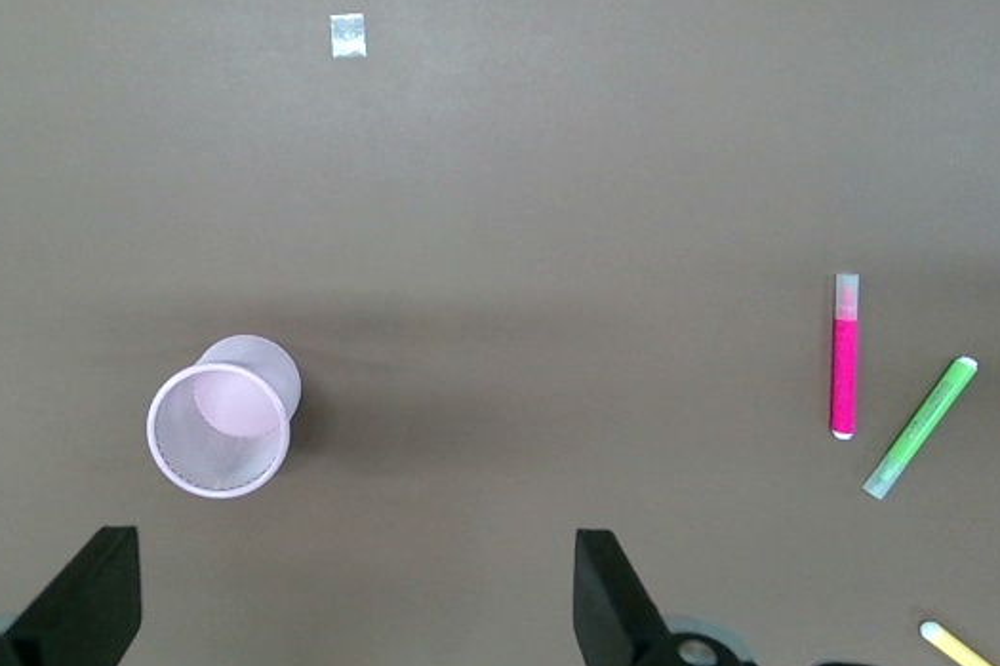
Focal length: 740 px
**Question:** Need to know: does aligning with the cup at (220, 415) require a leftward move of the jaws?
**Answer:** Yes.

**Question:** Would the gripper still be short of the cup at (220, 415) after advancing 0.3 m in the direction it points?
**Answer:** Yes.

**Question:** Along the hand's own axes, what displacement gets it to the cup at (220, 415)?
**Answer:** Left by 0.134 m; down by 0.087 m; forward by 0.397 m.

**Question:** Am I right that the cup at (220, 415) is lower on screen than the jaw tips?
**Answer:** No.

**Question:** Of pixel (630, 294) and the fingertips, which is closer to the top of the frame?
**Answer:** Pixel (630, 294).

